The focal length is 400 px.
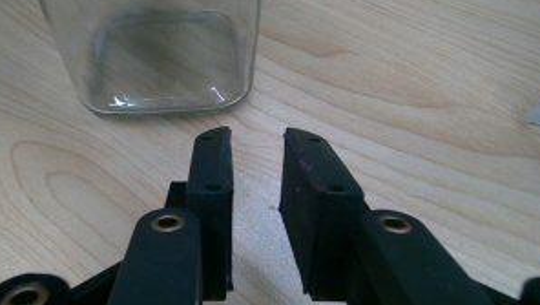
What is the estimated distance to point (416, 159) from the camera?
0.158 metres

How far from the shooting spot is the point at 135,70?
133mm

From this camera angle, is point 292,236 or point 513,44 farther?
point 513,44

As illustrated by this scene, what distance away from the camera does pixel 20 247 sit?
120mm

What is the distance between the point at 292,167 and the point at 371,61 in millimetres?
112

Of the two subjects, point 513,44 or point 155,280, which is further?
point 513,44

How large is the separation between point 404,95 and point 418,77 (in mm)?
15

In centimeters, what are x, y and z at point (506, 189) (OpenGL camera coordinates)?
(8.5, -1.3, -15.4)

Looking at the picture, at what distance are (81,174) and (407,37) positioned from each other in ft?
0.530

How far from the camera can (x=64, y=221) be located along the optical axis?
0.127m

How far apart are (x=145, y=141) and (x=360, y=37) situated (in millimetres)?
115

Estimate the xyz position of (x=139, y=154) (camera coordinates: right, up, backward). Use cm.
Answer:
(-4.9, -0.1, -14.5)

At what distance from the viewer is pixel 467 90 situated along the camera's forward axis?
0.598 feet

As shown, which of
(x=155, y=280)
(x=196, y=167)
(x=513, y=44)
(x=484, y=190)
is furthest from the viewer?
(x=513, y=44)

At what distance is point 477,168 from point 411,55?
63mm

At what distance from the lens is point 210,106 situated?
0.154 meters

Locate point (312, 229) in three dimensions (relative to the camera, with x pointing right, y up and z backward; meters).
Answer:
(0.008, -0.015, -0.078)

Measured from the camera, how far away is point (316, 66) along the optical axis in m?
0.182

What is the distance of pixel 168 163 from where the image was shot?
14.4 centimetres

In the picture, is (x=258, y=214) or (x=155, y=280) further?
(x=258, y=214)

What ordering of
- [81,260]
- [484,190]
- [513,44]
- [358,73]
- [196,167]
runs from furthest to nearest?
[513,44] > [358,73] > [484,190] > [81,260] > [196,167]

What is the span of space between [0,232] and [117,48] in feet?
0.238

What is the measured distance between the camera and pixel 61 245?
122 mm
